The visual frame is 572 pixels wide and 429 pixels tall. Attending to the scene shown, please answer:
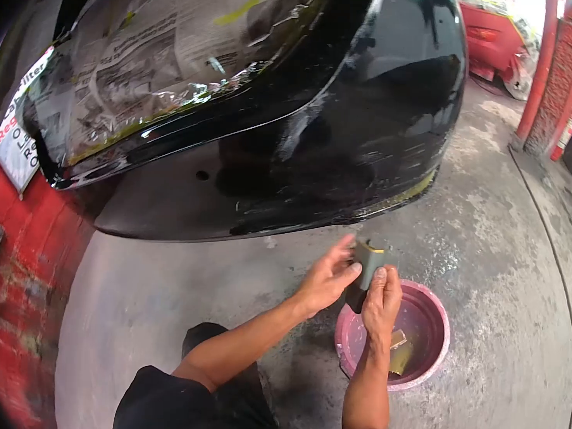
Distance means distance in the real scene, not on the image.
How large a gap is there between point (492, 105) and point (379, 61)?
2.09 metres

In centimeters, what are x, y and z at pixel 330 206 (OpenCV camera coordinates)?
(8.7, -1.6, 46.0)

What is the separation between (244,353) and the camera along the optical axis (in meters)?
0.31

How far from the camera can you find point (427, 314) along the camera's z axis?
19.38 inches

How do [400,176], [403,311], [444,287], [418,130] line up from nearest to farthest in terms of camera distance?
[418,130] < [400,176] < [403,311] < [444,287]

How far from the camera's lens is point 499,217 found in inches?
29.48

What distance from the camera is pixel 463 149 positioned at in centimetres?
103.7

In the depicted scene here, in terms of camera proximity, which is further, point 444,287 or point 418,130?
point 444,287

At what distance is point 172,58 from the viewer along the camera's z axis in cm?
29.4

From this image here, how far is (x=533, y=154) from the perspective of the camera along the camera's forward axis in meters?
0.81

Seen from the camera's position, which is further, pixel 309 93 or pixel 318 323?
pixel 318 323

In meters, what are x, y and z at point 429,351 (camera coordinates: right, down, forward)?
(0.344, 0.341, 0.438)

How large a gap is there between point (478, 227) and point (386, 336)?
796mm

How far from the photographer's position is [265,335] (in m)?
0.32

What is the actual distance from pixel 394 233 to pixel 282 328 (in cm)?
68.3

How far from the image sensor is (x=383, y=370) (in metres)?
0.31

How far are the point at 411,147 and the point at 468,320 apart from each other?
64.8 centimetres

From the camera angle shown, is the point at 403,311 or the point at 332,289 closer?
the point at 332,289

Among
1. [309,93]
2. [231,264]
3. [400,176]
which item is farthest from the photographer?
[231,264]

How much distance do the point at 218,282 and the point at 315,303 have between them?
66.7 cm

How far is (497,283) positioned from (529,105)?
1.12 meters

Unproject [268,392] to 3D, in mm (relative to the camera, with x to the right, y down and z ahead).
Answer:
(-80, 573, 613)

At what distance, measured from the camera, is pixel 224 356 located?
0.30 m
